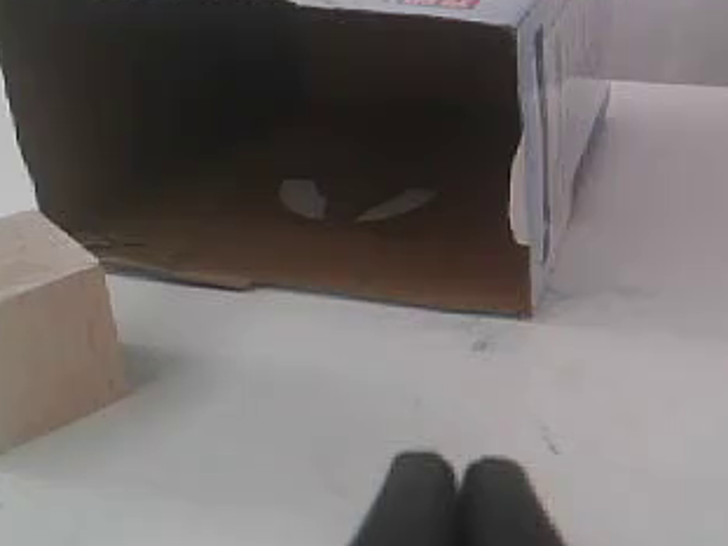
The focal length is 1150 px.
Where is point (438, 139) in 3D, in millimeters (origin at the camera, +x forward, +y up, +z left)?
(635, 74, -41)

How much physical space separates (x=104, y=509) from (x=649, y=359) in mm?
209

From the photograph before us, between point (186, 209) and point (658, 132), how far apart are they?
0.858ft

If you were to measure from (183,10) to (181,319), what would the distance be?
13.2 centimetres

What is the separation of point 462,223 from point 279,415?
153 millimetres

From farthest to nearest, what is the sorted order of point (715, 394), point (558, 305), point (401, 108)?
1. point (401, 108)
2. point (558, 305)
3. point (715, 394)

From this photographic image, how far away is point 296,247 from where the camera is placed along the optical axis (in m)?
0.54

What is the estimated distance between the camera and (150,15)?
575 mm

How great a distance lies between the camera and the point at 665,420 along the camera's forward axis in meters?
0.41

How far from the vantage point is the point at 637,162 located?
602 millimetres

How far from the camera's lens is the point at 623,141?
0.63m

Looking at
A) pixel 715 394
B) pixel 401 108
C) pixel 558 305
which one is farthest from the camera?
pixel 401 108

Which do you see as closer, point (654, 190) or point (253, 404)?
point (253, 404)

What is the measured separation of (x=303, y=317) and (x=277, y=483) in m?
0.11

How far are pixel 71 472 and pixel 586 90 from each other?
30.6 cm

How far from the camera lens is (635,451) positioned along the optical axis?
402 millimetres

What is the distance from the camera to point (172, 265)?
1.758 feet

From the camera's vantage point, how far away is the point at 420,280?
0.51 m

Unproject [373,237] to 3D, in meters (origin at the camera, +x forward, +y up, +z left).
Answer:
(0.543, 0.017, -0.004)

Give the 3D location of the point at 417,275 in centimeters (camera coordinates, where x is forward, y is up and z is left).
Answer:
(51.0, -0.1, -2.4)

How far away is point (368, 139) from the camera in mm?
643

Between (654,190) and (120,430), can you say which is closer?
(120,430)

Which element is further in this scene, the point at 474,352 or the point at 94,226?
the point at 94,226
